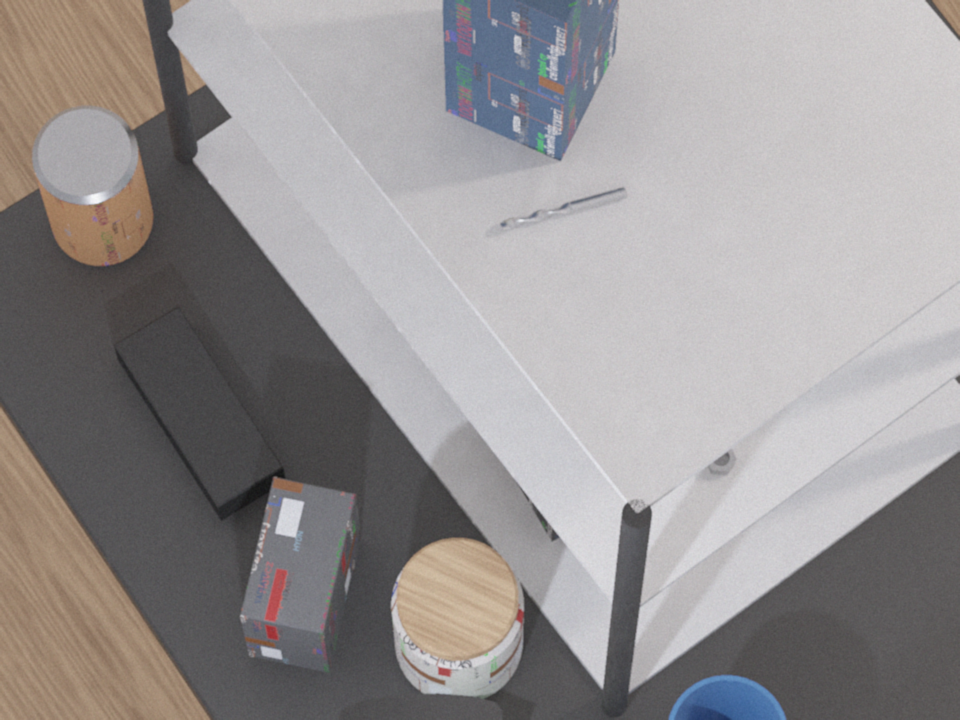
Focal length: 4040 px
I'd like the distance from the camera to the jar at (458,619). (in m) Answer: I'd estimate 2.42 meters.
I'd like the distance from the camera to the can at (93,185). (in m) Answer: I'd estimate 2.50 meters.
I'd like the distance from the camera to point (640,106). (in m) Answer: I'd estimate 2.19 meters.
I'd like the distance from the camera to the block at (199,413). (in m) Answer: I'd estimate 2.55 meters.
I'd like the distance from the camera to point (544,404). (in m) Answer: I'd estimate 2.35 meters.
